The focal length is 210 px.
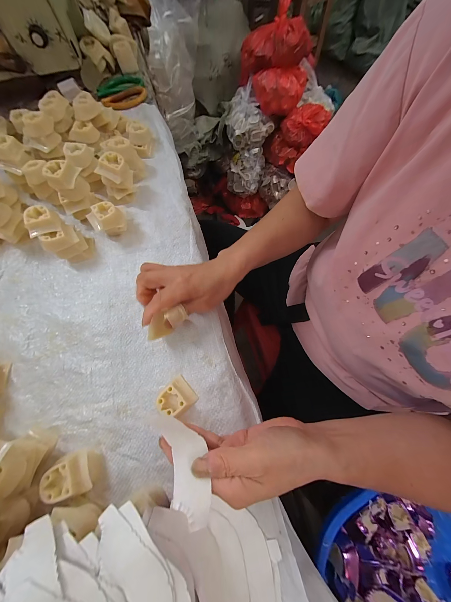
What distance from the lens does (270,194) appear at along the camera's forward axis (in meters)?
1.117

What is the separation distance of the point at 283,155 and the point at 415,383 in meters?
1.109

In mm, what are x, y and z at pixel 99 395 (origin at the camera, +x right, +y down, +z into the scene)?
(-156, 117, 265)

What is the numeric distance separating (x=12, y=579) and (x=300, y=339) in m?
0.386

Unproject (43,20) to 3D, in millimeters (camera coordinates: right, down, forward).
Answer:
(-320, -493, 376)

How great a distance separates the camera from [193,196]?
1201mm

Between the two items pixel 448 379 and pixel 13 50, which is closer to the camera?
pixel 448 379

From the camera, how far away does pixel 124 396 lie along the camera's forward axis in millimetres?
265

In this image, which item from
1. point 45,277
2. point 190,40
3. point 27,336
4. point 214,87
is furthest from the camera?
point 214,87

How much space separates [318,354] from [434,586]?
471mm

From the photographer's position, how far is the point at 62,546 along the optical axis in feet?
0.530

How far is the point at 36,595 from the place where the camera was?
0.144 meters

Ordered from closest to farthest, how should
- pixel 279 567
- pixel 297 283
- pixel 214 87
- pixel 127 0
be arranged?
pixel 279 567 < pixel 297 283 < pixel 127 0 < pixel 214 87

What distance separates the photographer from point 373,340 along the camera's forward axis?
0.240 meters

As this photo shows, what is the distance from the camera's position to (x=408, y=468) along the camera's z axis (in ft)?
0.635

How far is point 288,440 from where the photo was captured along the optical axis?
6.87 inches

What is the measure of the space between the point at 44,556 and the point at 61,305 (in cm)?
25.8

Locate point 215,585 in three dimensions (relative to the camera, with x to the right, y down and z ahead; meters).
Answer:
(-0.009, 0.249, 0.187)

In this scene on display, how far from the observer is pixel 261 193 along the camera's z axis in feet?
3.750

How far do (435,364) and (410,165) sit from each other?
0.172 m

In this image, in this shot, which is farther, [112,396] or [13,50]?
[13,50]

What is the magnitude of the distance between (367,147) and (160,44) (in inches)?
40.14
